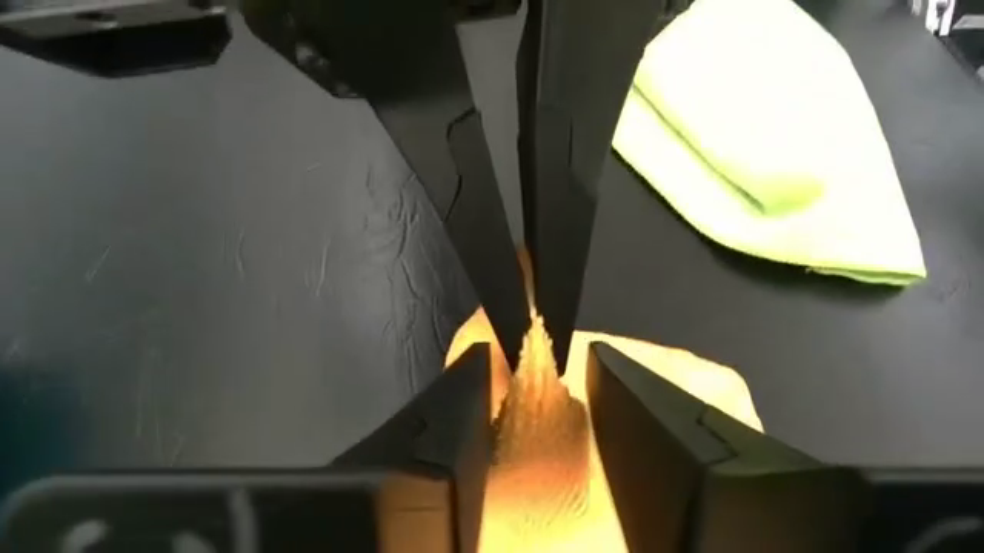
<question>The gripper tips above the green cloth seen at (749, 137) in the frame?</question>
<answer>No</answer>
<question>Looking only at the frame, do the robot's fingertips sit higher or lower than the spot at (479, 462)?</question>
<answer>Higher</answer>
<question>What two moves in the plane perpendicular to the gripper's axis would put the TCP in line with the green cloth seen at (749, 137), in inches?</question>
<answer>Right by 4.5 in and up by 1.5 in</answer>
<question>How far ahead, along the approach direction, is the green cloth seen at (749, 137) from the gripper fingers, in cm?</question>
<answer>15.8 cm</answer>
